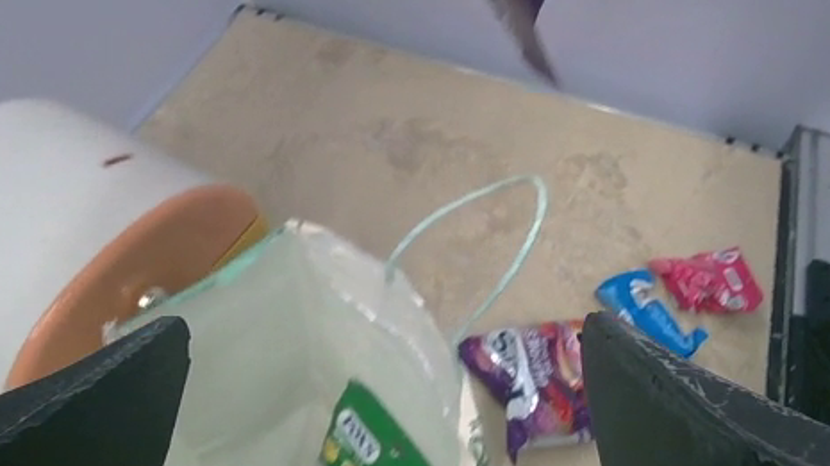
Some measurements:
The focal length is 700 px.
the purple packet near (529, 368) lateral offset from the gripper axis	Right 9.8 cm.
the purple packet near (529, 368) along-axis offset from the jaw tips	20.8 cm.
